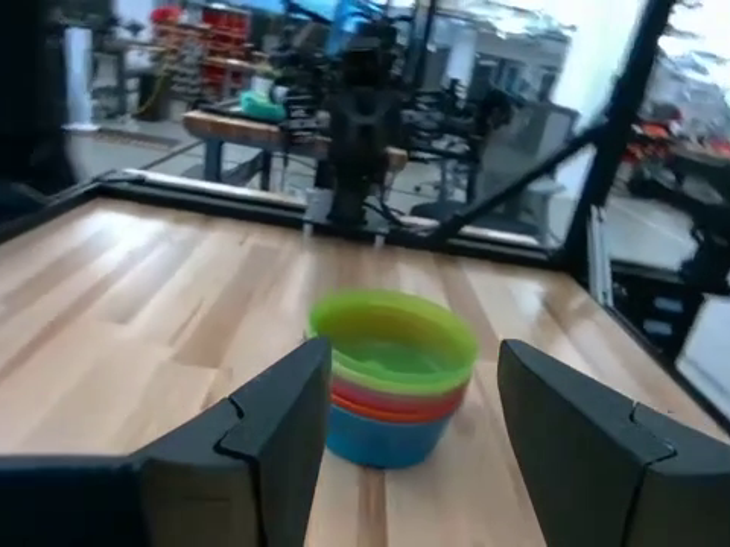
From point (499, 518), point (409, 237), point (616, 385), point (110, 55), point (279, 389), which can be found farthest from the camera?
point (110, 55)

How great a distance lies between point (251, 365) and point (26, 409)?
156 millimetres

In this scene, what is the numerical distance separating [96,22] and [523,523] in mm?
5655

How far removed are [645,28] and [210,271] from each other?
63.3cm

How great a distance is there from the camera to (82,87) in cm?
470.6

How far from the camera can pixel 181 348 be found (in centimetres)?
41.8

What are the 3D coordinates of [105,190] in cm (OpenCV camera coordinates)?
(-38.1, -12.2, 73.3)

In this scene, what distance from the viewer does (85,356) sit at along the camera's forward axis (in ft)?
1.272

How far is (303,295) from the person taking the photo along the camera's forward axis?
550mm

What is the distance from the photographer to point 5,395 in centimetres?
33.5

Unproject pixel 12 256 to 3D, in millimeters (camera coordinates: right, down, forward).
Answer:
(-364, -18, 515)

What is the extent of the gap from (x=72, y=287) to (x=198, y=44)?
4.963 meters

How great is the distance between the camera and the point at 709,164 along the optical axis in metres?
0.786

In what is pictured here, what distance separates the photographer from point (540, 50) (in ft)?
12.493

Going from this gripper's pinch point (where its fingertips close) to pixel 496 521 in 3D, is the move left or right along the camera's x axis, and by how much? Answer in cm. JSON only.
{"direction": "right", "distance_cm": 7.1}

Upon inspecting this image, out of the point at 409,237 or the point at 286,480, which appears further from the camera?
the point at 409,237

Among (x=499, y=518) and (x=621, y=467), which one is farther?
(x=499, y=518)

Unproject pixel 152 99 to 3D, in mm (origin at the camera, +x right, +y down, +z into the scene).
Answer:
(-2088, -1716, 4904)

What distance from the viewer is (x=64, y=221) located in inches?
24.64

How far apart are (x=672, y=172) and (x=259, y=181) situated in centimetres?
156.9

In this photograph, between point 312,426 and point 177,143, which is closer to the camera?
point 312,426

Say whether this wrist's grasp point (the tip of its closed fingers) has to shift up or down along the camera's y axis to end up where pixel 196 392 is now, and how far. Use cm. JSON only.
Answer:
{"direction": "down", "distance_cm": 6.9}

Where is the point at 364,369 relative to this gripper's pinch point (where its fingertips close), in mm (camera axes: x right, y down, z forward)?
(-14, 37, 180)

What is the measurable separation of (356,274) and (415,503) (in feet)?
1.170

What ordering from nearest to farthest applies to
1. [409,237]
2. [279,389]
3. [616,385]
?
[279,389], [616,385], [409,237]

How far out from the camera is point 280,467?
7.1 cm

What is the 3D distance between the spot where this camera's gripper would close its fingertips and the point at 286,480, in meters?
0.045
